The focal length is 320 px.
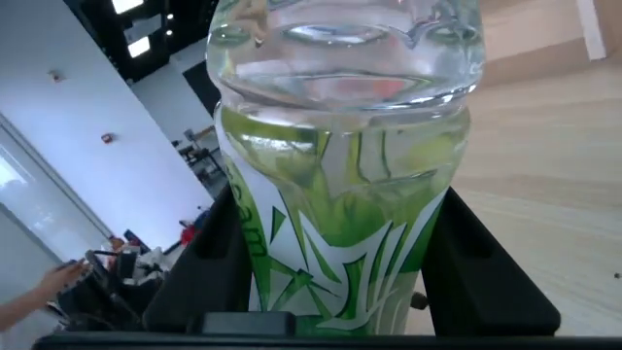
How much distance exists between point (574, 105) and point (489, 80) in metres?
0.23

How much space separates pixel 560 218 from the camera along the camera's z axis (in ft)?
0.92

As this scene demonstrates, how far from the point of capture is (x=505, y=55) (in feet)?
2.16

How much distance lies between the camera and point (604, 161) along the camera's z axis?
0.991 ft

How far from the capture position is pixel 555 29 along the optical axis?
1.827 ft

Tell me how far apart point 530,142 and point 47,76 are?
3316mm

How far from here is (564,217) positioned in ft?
0.91

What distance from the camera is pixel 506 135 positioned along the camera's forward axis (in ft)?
1.40

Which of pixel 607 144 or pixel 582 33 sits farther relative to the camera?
pixel 582 33

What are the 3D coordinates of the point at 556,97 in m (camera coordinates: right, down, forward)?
(0.336, -0.104, 0.434)

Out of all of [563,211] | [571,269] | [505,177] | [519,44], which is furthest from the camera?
[519,44]

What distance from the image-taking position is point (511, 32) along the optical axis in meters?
0.62

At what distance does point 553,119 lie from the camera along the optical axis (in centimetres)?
39.9

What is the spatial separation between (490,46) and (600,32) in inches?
9.53

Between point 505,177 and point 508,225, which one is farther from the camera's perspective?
point 505,177

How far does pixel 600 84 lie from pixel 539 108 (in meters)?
0.07

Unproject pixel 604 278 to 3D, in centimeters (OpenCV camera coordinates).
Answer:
(20.4, 7.3, 22.2)

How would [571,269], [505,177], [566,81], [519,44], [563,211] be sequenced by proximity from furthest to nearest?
[519,44], [566,81], [505,177], [563,211], [571,269]

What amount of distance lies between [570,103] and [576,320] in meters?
0.31

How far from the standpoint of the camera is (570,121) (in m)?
0.38

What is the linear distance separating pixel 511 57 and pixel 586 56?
17.0 centimetres

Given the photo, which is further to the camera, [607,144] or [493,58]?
[493,58]

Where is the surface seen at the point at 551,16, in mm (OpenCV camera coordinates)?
(416, -273, 550)
